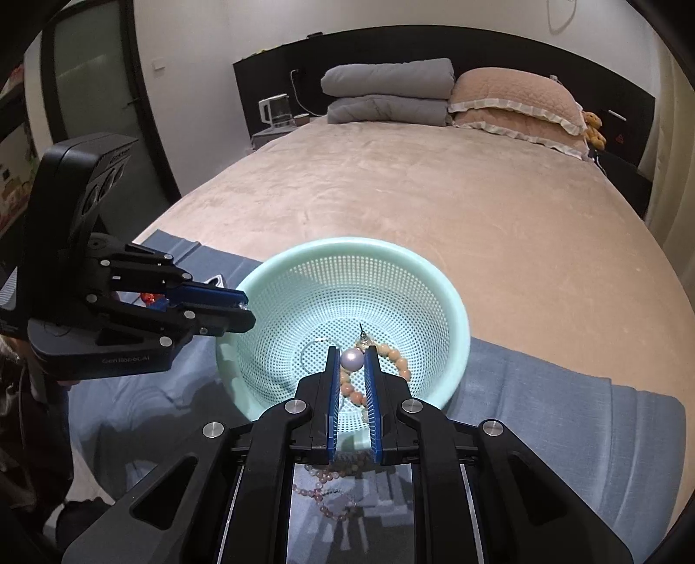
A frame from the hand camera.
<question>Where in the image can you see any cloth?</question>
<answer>(543, 391)</answer>
